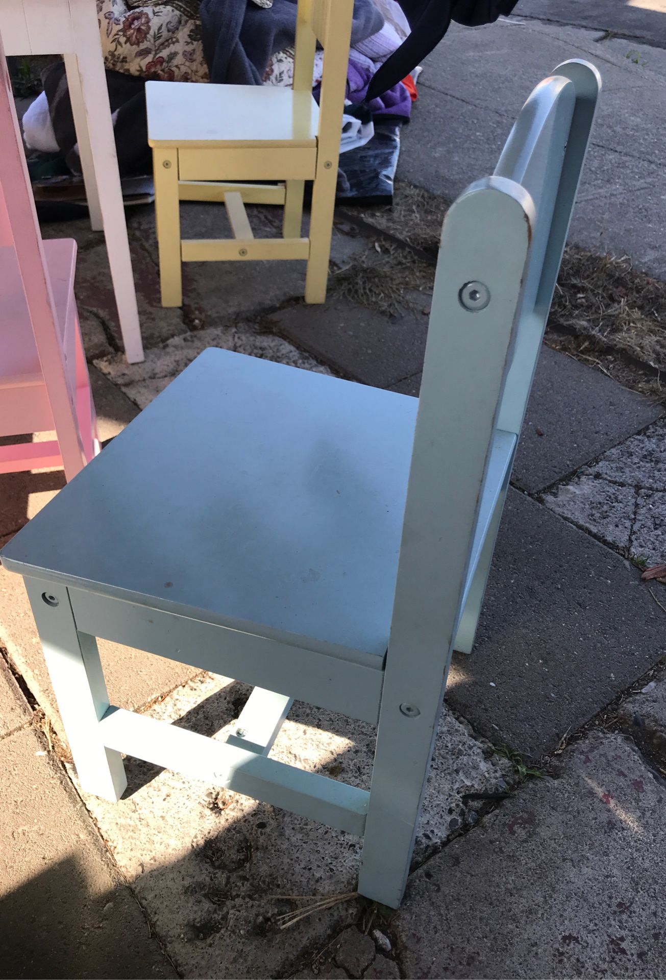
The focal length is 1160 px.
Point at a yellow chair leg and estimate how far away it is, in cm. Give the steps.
Position in the image: (169, 224)
Opposite edges: (165, 150), (172, 305)
Size in the image = √((172 - 165)² + (305 - 150)²) = 155 px
Actual size ≈ 23.4 cm
Depth = focal length × actual size / size in the image = 1160 × 23.4 / 155 = 175.1 cm
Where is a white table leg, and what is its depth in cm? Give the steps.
Position in the image: (83, 142)
Opposite edges: (70, 54), (99, 230)
Size in the image = √((99 - 70)² + (230 - 54)²) = 178 px
Actual size ≈ 29.8 cm
Depth = focal length × actual size / size in the image = 1160 × 29.8 / 178 = 194.2 cm
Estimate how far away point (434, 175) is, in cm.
228.0
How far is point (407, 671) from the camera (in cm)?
99.6
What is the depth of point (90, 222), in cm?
204.2
